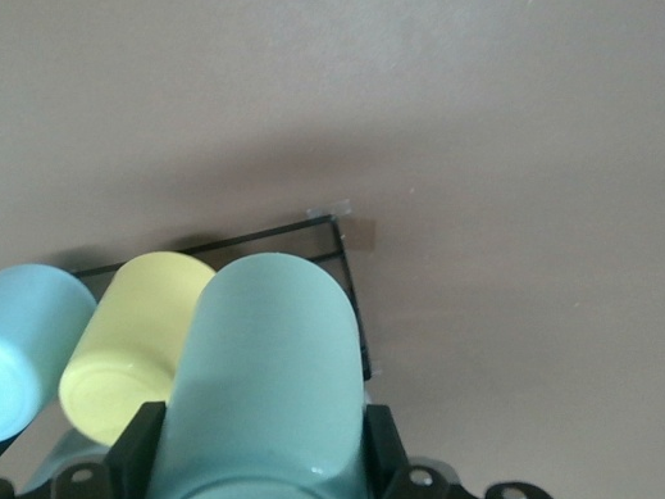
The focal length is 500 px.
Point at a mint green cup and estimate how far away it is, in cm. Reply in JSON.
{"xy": [260, 399], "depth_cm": 12.3}
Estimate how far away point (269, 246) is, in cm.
35.6
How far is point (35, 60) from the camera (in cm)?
32.6
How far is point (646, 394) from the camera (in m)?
0.382
